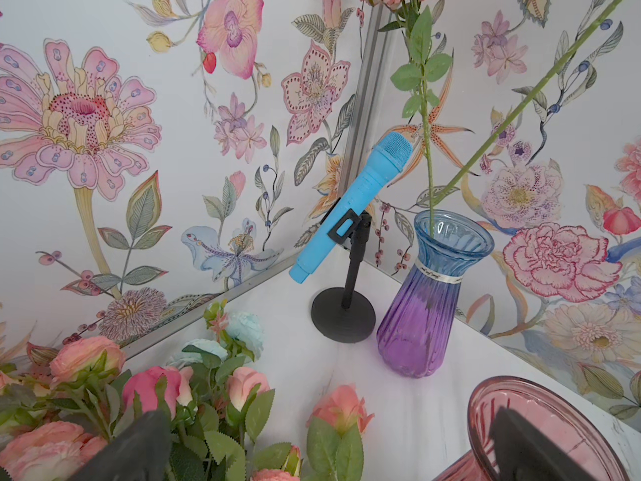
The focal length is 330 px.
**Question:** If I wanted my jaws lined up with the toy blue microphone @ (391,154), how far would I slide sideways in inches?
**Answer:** Approximately 3.0 inches right.

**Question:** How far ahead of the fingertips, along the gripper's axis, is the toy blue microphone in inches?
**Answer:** 14.2 inches.

